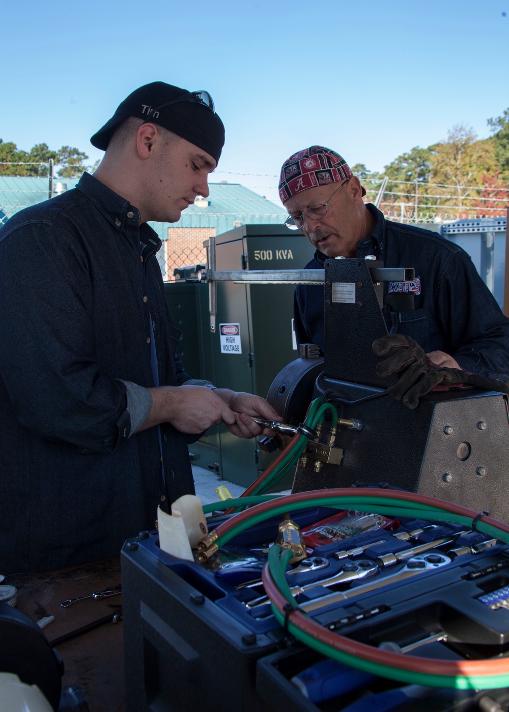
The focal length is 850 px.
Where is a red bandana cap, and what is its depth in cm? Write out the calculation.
Location: (312, 171)
Endpoints: (279, 180), (345, 161)
Apparent size = √((345 - 279)² + (180 - 161)²) = 69 px
True size ≈ 17.4 cm
Distance = focal length × true size / apparent size = 850 × 17.4 / 69 = 214.3 cm
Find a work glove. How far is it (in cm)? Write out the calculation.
Location: (421, 371)
Endpoints: (373, 350), (508, 392)
Apparent size = √((508 - 373)² + (392 - 350)²) = 141 px
True size ≈ 23.5 cm
Distance = focal length × true size / apparent size = 850 × 23.5 / 141 = 141.7 cm
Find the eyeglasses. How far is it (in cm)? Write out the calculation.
Location: (311, 212)
Endpoints: (289, 228), (349, 179)
Apparent size = √((349 - 289)² + (228 - 179)²) = 77 px
True size ≈ 19.7 cm
Distance = focal length × true size / apparent size = 850 × 19.7 / 77 = 217.5 cm
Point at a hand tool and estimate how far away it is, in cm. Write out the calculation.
Location: (382, 582)
Endpoints: (302, 610), (447, 556)
Apparent size = √((447 - 302)² + (610 - 556)²) = 155 px
True size ≈ 20.2 cm
Distance = focal length × true size / apparent size = 850 × 20.2 / 155 = 110.8 cm
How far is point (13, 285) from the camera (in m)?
1.56
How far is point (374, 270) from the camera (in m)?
1.53
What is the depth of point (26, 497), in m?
1.68
